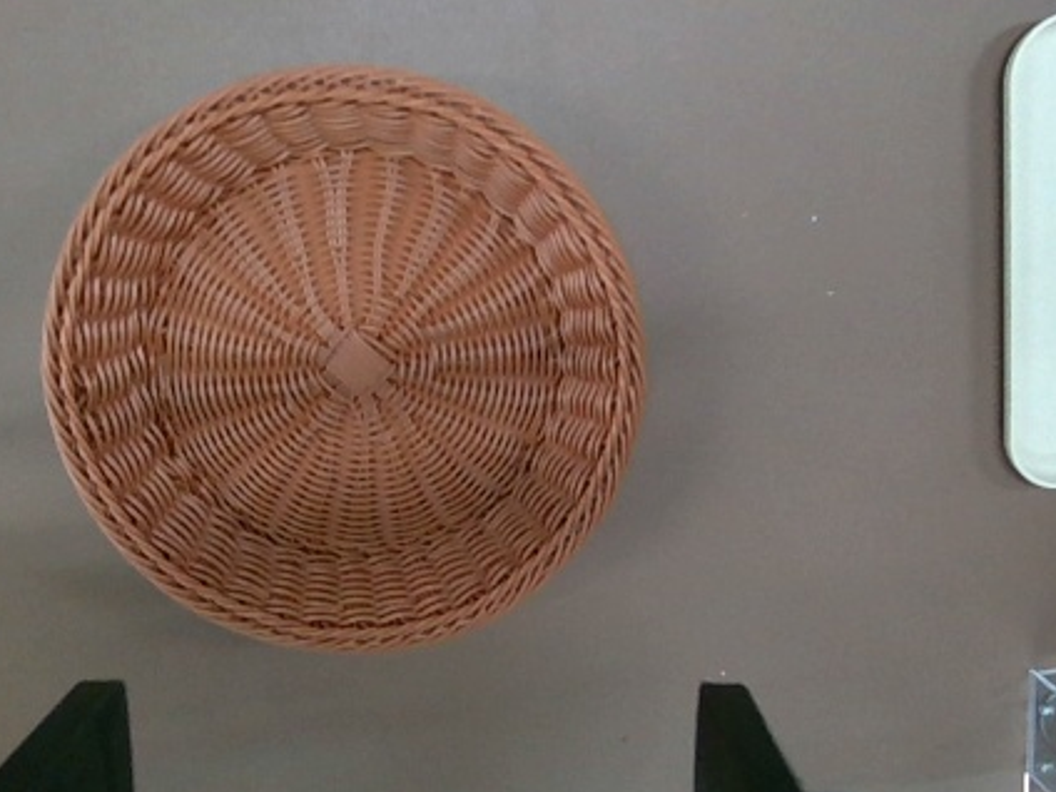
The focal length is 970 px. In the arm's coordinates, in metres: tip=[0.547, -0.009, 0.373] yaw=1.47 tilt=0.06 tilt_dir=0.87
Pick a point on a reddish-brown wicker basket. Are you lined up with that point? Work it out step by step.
Reddish-brown wicker basket: at (344, 377)
Spot straight below the gripper: (429, 351)
Error right in the picture: about -0.046 m
Error up in the picture: about -0.013 m
Picture right, in the arm's axes = (cos(yaw), sin(yaw)) = (cos(1.47), sin(1.47)) = (0.101, 0.995)
Picture up, in the arm's axes = (-sin(yaw), cos(yaw)) = (-0.995, 0.101)
Move = error right * picture right + error up * picture up = -0.046 * (0.101, 0.995) + (-0.013) * (-0.995, 0.101) = (0.008, -0.047) m
New position = tip + move = (0.547, -0.009) + (0.008, -0.047) = (0.555, -0.056) m
Distance to move = sqrt(0.008^2 + (-0.047)^2) = 0.048 m
Lined up (within 0.02 m)? 0.048 >= 0.02, so no
